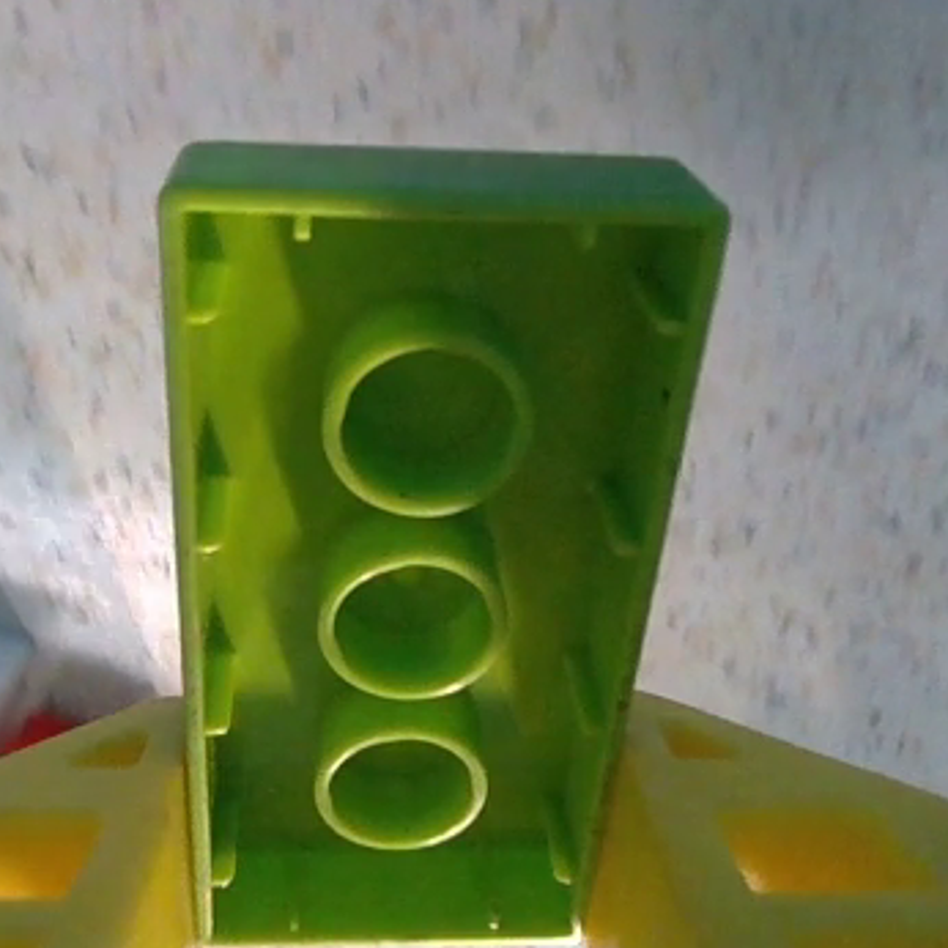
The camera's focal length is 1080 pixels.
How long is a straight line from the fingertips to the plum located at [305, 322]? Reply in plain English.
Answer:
I don't see a plum.
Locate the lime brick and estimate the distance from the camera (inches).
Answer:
[434, 535], 3 inches
